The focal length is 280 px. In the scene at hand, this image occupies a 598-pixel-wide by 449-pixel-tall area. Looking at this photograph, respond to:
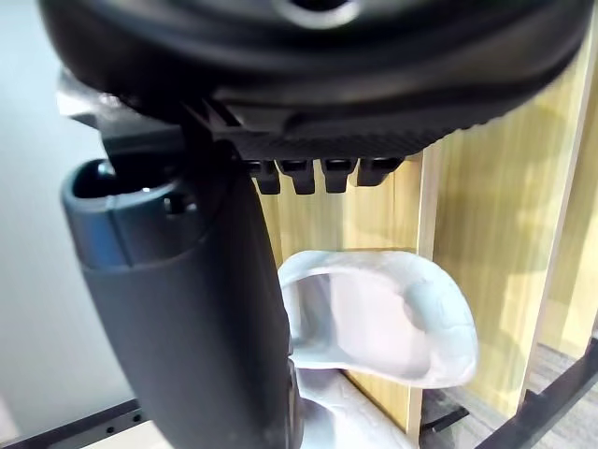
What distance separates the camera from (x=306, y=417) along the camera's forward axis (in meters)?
0.205

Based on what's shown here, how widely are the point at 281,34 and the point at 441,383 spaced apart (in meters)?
0.174

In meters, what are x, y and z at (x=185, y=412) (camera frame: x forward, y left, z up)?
(0.065, 0.027, -0.043)

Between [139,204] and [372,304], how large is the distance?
153 millimetres

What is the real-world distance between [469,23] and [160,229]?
5.7 cm

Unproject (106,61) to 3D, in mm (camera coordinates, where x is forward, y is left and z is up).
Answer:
(43, 31, 26)

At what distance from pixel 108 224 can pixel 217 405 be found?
0.153 ft

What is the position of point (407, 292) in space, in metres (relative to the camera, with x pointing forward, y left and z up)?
(0.144, -0.053, -0.033)

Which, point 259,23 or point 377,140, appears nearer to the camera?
point 259,23

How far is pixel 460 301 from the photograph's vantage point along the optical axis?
139mm

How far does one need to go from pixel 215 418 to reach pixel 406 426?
0.173m

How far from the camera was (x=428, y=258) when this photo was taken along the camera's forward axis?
15.1 cm

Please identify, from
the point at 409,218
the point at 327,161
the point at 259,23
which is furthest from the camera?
the point at 409,218

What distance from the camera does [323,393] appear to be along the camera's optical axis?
0.211 meters

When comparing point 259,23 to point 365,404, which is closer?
point 259,23

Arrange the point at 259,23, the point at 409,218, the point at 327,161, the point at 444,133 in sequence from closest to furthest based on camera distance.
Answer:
the point at 259,23 < the point at 444,133 < the point at 327,161 < the point at 409,218

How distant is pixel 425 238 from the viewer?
146mm

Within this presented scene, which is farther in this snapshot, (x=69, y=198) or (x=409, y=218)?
(x=409, y=218)

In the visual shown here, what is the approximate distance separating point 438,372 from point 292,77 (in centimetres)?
16.3

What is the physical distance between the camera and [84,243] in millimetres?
50

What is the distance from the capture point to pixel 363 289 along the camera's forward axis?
0.174 m

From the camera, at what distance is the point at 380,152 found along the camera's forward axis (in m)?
0.074

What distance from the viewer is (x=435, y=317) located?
0.466 ft
